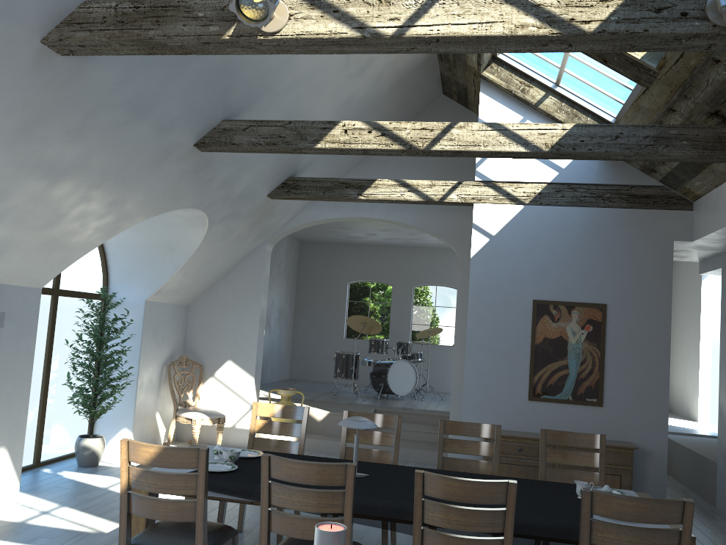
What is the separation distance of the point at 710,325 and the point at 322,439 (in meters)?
6.93

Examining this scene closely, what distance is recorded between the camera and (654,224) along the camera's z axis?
6.70 m

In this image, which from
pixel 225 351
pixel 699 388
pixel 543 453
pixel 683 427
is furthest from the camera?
pixel 699 388

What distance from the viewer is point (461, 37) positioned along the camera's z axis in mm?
3201

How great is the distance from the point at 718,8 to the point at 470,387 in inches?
186

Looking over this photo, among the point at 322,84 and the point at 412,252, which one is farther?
the point at 412,252

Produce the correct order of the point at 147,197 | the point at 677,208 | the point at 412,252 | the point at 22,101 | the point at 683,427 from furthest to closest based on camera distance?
the point at 412,252
the point at 683,427
the point at 677,208
the point at 147,197
the point at 22,101

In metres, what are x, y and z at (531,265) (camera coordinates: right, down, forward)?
(1.78, -0.07, 6.87)

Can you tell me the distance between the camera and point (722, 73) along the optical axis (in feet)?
14.4

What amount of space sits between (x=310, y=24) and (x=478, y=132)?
215 centimetres

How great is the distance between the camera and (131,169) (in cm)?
523

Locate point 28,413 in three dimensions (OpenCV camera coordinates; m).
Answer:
(-3.37, 1.43, 6.56)

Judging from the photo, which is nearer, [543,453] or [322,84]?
[543,453]

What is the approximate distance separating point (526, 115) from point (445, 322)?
274 inches

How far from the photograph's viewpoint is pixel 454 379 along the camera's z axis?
26.7 feet

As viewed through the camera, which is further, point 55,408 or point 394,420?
point 55,408

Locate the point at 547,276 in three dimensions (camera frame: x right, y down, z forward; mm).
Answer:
(1934, 43, 6837)

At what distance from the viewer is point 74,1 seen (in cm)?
353

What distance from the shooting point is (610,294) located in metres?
6.71

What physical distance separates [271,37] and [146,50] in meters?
0.78

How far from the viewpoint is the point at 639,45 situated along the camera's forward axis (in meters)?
3.16

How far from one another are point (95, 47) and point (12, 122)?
2.65 feet

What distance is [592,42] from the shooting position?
3.16 metres
